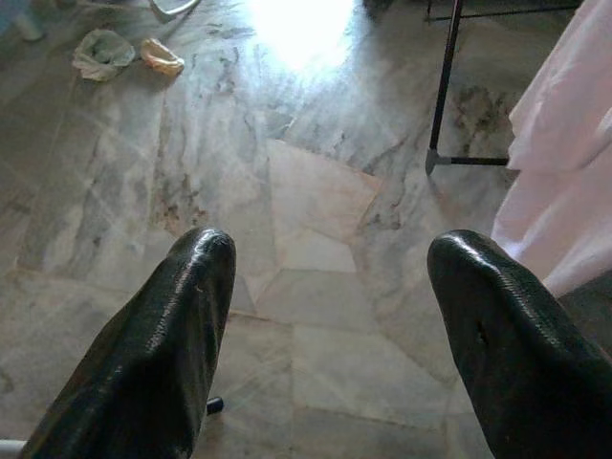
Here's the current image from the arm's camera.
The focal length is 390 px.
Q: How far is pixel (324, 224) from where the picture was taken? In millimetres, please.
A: About 834 millimetres.
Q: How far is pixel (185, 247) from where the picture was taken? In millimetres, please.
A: About 83 millimetres.
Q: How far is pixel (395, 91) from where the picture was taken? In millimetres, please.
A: About 1028 millimetres.
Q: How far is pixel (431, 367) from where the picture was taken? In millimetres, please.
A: About 671 millimetres.
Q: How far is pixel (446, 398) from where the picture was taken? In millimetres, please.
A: About 644 millimetres.
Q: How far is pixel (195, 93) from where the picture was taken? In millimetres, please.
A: About 1078 millimetres.
